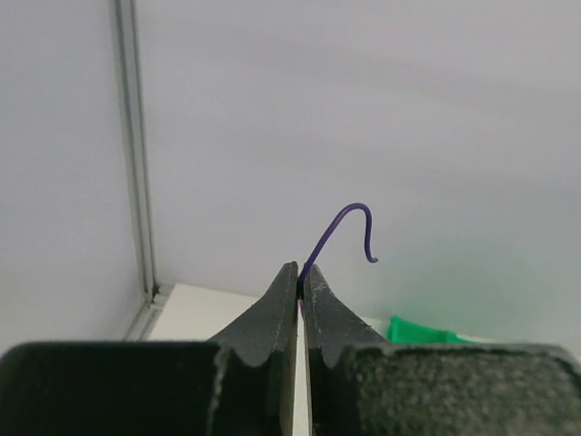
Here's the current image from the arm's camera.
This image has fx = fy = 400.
<question>Camera distance of the point at x=439, y=35?
Options: 1162 mm | 568 mm</question>
<answer>568 mm</answer>
<question>What's the depth of the point at x=72, y=16 in this frame?
Options: 285 mm | 158 mm | 516 mm</question>
<answer>516 mm</answer>
<question>How far off is the point at x=260, y=34 from whoever took this picture?
Options: 602 mm | 1157 mm</question>
<answer>602 mm</answer>
<question>What's the distance from my viewpoint to the point at x=307, y=110?
Options: 365 mm | 658 mm</question>
<answer>658 mm</answer>
<question>what is distance of the point at x=193, y=78 to the camera
Options: 1209 mm | 656 mm</question>
<answer>656 mm</answer>
<question>I need the depth offset of the point at x=228, y=166 relative to the point at x=131, y=40, please.
Options: 59 mm | 16 mm | 111 mm | 31 mm</question>
<answer>111 mm</answer>
